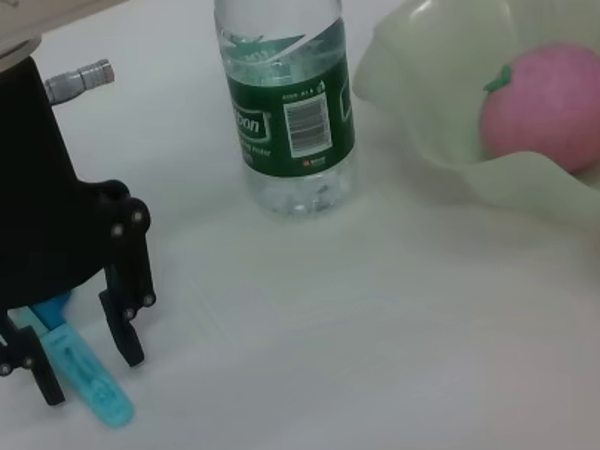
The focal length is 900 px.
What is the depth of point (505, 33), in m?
0.513
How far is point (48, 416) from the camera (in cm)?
39.5
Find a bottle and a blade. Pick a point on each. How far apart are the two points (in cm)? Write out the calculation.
Bottle: at (290, 67), depth ≈ 41.1 cm
Blade: at (89, 383), depth ≈ 39.6 cm
Gap in the image plane ≈ 16.8 cm
Depth gap = 41.1 - 39.6 = 1.5 cm
Total distance = √(gap in the image plane² + depth gap²) = √(16.8² + 1.5²) = 16.9 cm
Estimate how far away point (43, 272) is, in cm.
33.2
